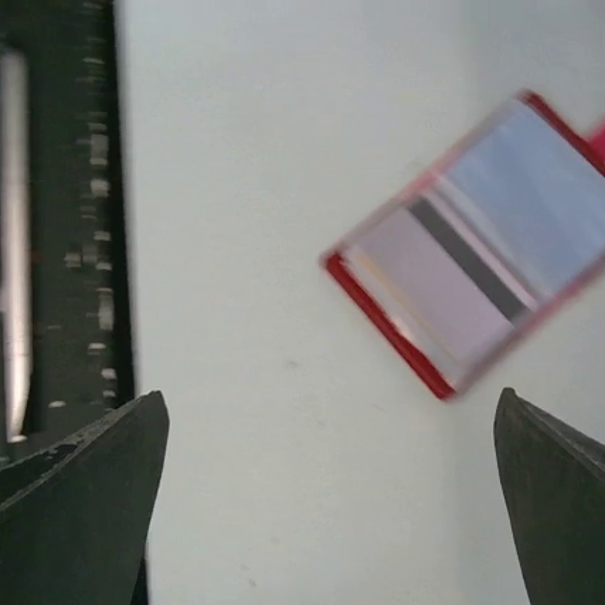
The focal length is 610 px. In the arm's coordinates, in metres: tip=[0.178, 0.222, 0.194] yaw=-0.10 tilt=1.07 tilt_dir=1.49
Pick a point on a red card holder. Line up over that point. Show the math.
Red card holder: at (512, 223)
Spot straight below the gripper: (345, 430)
Error right in the image ≈ 0.095 m
Error up in the image ≈ 0.116 m
Image right, in the arm's axes = (cos(yaw), sin(yaw)) = (cos(-0.10), sin(-0.10)) = (0.995, -0.100)
Image up, in the arm's axes = (-sin(yaw), cos(yaw)) = (0.100, 0.995)
Move = error right × image right + error up × image up = 0.095 × (0.995, -0.100) + 0.116 × (0.100, 0.995) = (0.106, 0.106) m
Goal = tip + move = (0.178, 0.222) + (0.106, 0.106) = (0.284, 0.328) m
Distance to move = √(0.106² + 0.106²) = 0.150 m
Lined up before the move (within 0.02 m)? 0.150 ≥ 0.02, so no
